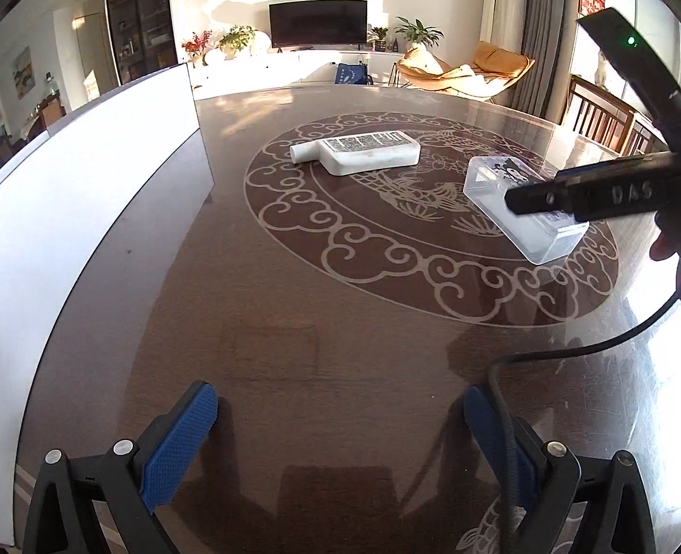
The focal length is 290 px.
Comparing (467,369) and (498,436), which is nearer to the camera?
(498,436)

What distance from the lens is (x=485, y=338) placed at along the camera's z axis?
129 millimetres

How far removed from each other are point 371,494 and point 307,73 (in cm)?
295.3

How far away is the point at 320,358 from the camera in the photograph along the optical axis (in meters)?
0.12

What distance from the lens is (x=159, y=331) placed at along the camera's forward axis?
130 millimetres

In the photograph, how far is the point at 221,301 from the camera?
0.469ft

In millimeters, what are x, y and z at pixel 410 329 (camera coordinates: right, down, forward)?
(33, 24, 132)

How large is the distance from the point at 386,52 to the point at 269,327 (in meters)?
2.97

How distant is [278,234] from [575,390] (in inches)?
7.57

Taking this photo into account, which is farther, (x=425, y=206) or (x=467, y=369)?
(x=425, y=206)

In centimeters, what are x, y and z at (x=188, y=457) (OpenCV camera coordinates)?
(-5.2, 6.0, 7.5)

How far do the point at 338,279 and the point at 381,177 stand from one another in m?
0.11

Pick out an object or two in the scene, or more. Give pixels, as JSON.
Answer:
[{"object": "tall white wall", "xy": [83, 184]}, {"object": "black cable", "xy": [585, 351]}]

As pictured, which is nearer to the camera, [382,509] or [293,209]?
[382,509]

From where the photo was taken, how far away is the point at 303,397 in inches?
4.37

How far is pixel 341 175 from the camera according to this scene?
8.78 inches

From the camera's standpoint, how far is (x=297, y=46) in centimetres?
214.1

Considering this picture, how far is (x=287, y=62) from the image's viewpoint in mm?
2152
